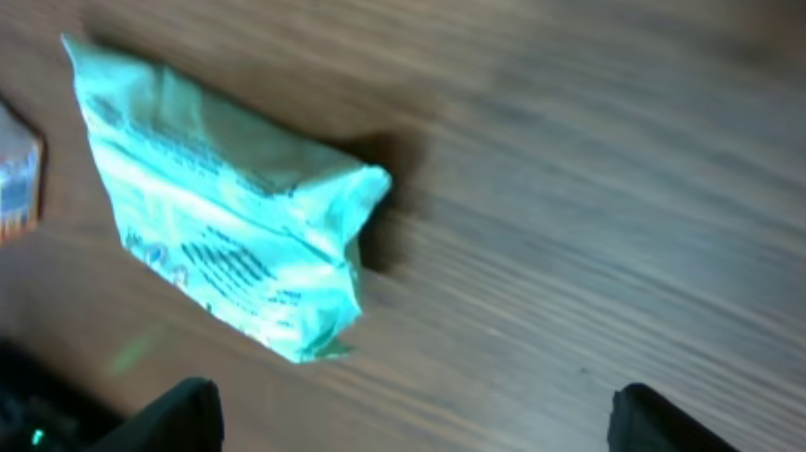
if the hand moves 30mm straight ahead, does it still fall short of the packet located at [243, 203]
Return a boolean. True
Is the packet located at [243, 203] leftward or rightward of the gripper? Left.
